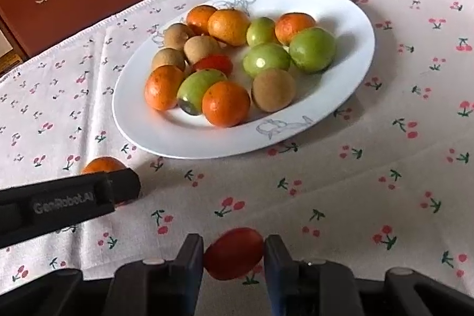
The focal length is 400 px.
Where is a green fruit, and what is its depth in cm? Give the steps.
Position in the image: (197, 84)
Edge pixels: (182, 110), (212, 69)
Apparent size = √((212 − 182)² + (110 − 69)²) = 51 px
Real size ≈ 3.4 cm
Depth = focal length × real size / apparent size = 400 × 3.4 / 51 = 26.7 cm
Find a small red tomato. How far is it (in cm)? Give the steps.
Position in the image: (238, 248)
Edge pixels: (211, 275), (258, 233)
Apparent size = √((258 − 211)² + (275 − 233)²) = 63 px
Real size ≈ 2.2 cm
Depth = focal length × real size / apparent size = 400 × 2.2 / 63 = 14.0 cm
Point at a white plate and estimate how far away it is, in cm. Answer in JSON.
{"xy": [170, 135], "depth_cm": 25.8}
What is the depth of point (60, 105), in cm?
36.3
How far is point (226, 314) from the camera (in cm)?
17.7
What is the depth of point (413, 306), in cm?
7.0
